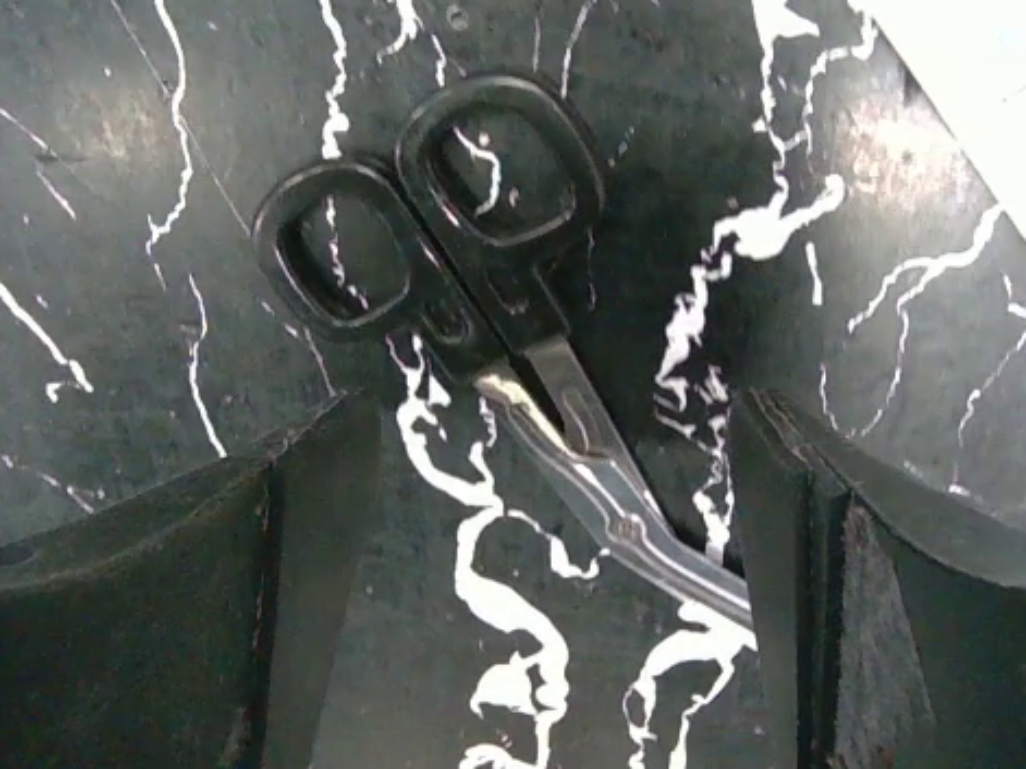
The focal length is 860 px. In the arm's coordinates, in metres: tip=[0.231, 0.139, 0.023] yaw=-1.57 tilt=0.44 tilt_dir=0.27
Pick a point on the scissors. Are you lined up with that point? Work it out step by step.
Scissors: pixel (475, 297)
Where the gripper would land: (563, 369)
Gap right in the image ≈ -0.016 m
Gap up in the image ≈ 0.015 m
Image right, in the arm's axes = (cos(yaw), sin(yaw)) = (cos(-1.57), sin(-1.57)) = (0.001, -1.000)
Image up, in the arm's axes = (-sin(yaw), cos(yaw)) = (1.000, 0.001)
Move = gap right × image right + gap up × image up = -0.016 × (0.001, -1.000) + 0.015 × (1.000, 0.001) = (0.015, 0.016) m
New position = tip + move = (0.231, 0.139) + (0.015, 0.016) = (0.246, 0.155) m
Length of the move = √(0.015² + 0.016²) = 0.022 m
Lined up (within 0.02 m)? 0.022 ≥ 0.02, so no
